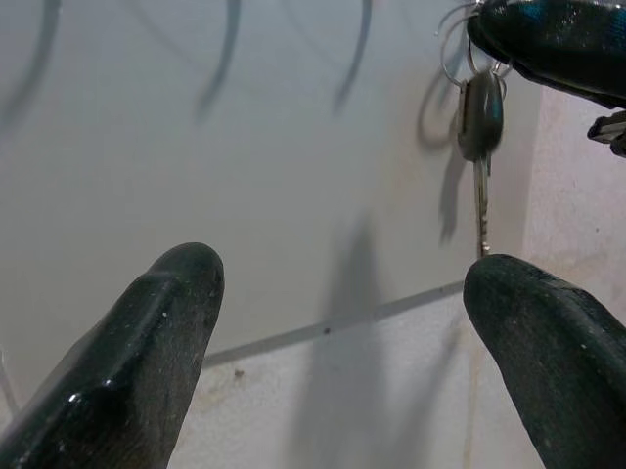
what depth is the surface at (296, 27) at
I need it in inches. about 6.5 in
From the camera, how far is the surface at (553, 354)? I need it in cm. about 6.9 cm
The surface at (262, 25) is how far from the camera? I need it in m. about 0.159 m
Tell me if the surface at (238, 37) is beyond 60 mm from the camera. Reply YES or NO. YES
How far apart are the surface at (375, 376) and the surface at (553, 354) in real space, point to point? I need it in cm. about 19.5 cm
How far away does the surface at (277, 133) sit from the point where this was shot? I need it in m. about 0.174 m
